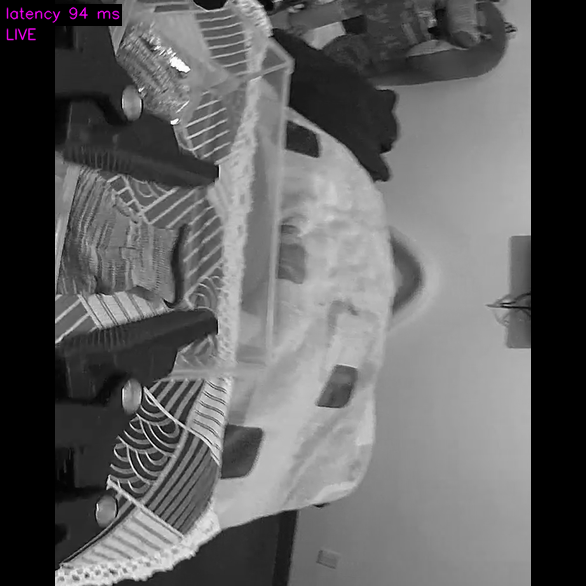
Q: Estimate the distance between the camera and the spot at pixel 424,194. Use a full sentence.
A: The estimated depth of the spot at pixel 424,194 from the camera is 153.3 centimetres.
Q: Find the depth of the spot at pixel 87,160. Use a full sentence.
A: In this image, the depth of the spot at pixel 87,160 is roughly 7.3 centimetres.
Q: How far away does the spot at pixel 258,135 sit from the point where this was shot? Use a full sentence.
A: The picture puts the spot at pixel 258,135 at a depth of 30.2 centimetres.
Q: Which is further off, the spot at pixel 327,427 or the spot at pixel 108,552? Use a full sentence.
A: Of the spot at pixel 327,427 and the spot at pixel 108,552, the camera is farther from the spot at pixel 327,427.
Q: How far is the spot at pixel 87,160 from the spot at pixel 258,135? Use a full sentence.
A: As the crow flies, the spot at pixel 87,160 to the spot at pixel 258,135 is 25.1 centimetres.
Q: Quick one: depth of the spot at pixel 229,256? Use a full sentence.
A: The range from the camera to the spot at pixel 229,256 is 30.8 centimetres.
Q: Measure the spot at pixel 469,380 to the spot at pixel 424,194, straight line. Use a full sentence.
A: The straight-line distance between the spot at pixel 469,380 and the spot at pixel 424,194 is 77.2 centimetres.
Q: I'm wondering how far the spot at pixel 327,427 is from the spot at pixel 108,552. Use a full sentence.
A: The distance from the spot at pixel 108,552 to the spot at pixel 327,427 is 54.9 centimetres.
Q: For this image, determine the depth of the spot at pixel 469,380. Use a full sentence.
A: Measured from the camera, the spot at pixel 469,380 is 134.0 centimetres away.
